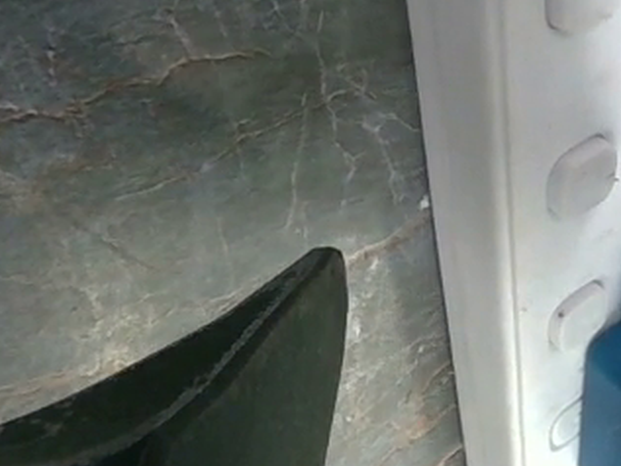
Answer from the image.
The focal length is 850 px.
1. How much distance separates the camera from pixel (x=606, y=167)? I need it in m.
Pixel (x=606, y=167) appears at a camera distance of 0.157 m.
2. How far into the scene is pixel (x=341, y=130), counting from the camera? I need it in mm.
Pixel (x=341, y=130) appears at a camera distance of 162 mm.
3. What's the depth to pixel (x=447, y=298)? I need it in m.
Along the camera's viewing axis, pixel (x=447, y=298) is 0.198 m out.
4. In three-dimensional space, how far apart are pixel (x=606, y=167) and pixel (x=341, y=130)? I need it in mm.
Between pixel (x=606, y=167) and pixel (x=341, y=130), the distance is 51 mm.
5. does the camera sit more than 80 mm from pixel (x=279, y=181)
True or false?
true
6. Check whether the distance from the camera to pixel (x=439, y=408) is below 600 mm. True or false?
true
